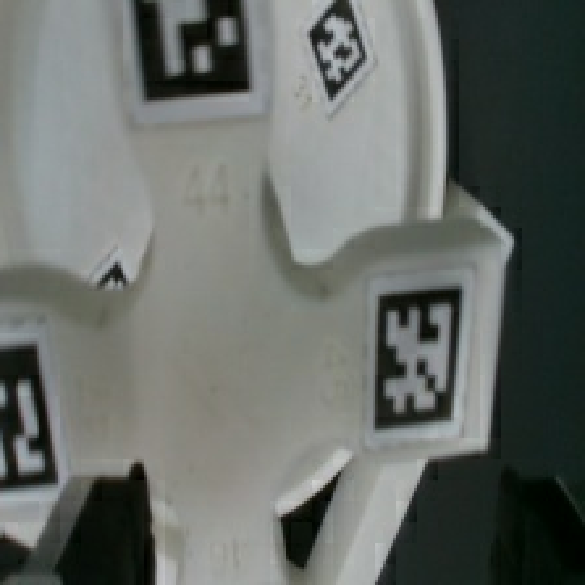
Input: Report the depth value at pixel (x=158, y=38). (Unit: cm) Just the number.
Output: 7.4
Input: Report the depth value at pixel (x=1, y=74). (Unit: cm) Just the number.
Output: 16.6
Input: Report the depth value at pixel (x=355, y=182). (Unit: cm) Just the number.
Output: 19.9
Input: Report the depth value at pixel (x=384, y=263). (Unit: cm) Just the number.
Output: 9.0
